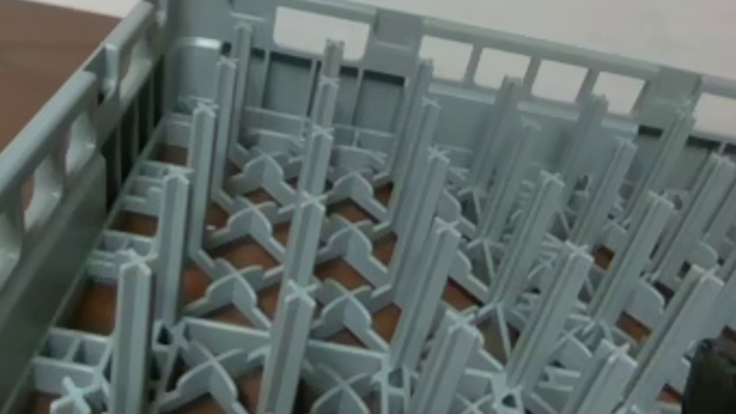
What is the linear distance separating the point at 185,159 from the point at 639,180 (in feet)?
0.977

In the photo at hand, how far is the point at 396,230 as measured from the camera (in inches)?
15.93

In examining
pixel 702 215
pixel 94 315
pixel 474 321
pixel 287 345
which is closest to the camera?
pixel 287 345

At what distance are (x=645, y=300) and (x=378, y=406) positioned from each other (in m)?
0.176

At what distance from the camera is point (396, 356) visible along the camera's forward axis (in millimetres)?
311

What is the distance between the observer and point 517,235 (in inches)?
13.89

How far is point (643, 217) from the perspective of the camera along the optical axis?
344mm

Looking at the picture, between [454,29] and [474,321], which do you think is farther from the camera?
[454,29]

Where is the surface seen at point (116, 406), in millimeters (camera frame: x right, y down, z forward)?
(-90, 71, 251)

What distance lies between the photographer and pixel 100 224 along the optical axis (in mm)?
340

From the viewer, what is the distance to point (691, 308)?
29.4cm

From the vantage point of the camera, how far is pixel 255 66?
45.8cm

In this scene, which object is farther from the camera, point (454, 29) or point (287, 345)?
point (454, 29)

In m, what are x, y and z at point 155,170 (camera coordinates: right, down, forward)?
(-0.122, -0.021, 0.397)

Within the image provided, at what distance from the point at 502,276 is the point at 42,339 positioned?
8.55 inches

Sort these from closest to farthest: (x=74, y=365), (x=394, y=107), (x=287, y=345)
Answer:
(x=287, y=345) < (x=74, y=365) < (x=394, y=107)

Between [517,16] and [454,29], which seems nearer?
[454,29]

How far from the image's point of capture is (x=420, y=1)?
0.573 metres

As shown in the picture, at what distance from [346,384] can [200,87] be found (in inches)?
9.60

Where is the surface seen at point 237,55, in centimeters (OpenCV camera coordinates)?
(-7.7, -8.9, 40.5)

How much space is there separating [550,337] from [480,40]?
0.218m

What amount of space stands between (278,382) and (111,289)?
0.418ft

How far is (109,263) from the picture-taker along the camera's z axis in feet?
1.068
